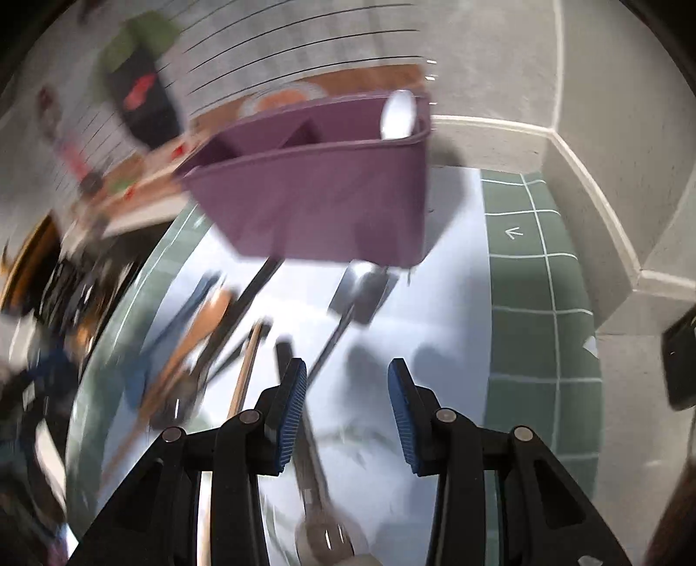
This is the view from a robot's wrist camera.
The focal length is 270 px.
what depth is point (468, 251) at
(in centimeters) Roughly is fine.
about 19 cm

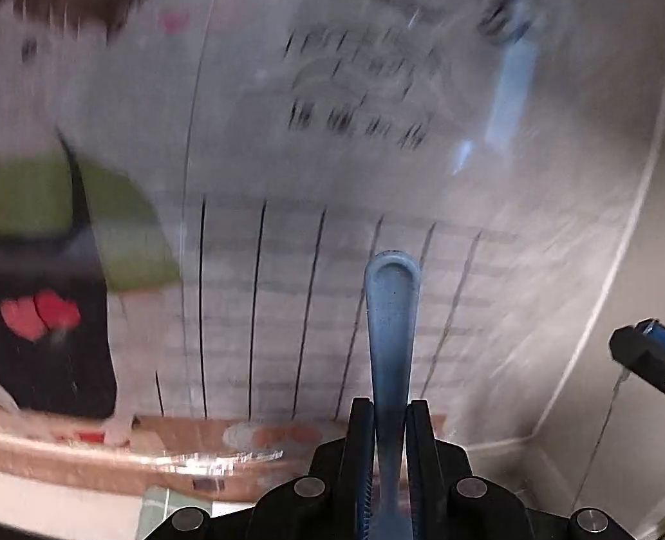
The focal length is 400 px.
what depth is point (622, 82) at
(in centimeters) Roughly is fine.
about 25 cm

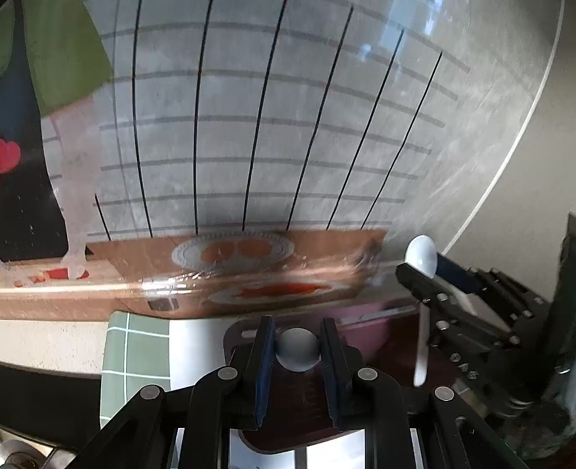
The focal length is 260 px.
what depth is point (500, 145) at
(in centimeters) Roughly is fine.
about 21 cm

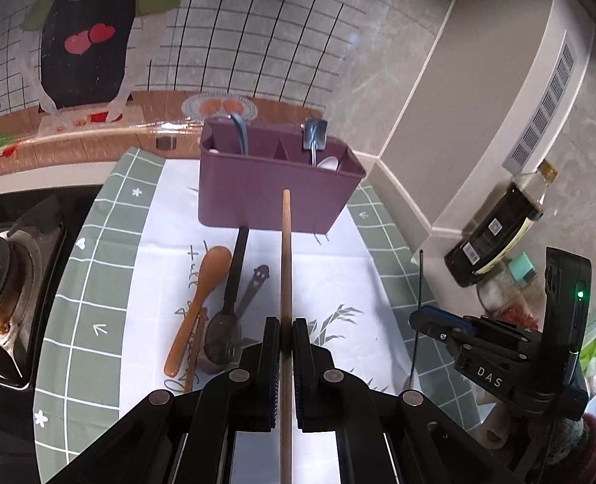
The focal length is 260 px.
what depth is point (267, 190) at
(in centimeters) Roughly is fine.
about 28 cm

